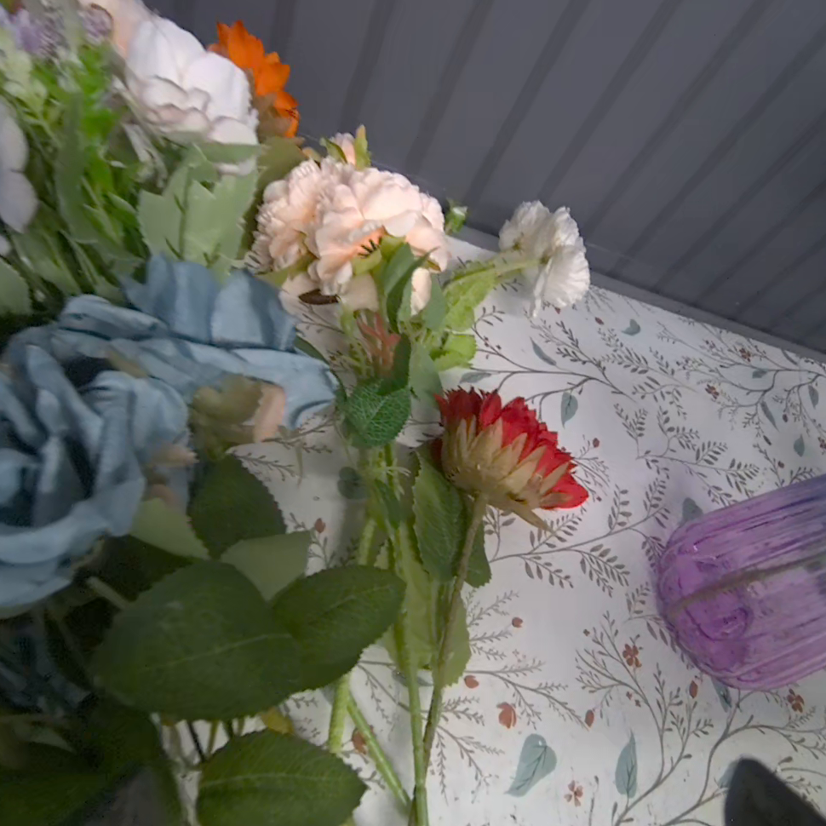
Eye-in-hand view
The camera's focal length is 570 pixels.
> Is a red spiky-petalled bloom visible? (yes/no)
Yes
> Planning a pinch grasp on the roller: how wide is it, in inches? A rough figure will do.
Not in the image
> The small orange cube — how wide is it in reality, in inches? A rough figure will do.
No small orange cube visible
